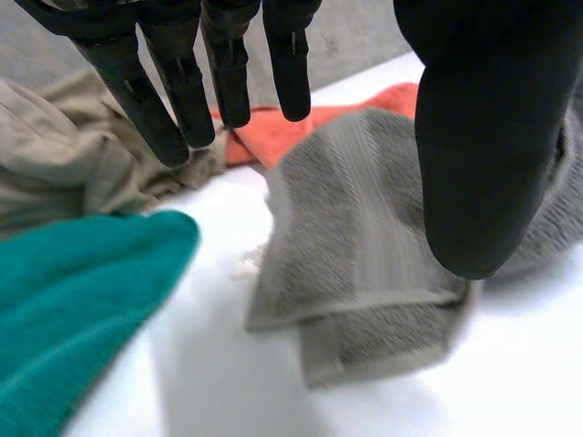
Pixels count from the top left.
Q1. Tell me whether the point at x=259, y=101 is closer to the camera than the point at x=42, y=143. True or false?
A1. false

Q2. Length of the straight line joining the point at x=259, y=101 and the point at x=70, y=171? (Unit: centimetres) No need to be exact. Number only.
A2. 43

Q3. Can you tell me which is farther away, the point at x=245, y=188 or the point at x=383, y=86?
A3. point at x=383, y=86

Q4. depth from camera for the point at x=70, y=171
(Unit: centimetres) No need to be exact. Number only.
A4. 34

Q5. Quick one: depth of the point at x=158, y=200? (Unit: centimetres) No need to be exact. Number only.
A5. 41

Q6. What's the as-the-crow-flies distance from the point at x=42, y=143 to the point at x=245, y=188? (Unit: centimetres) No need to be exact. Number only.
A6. 20

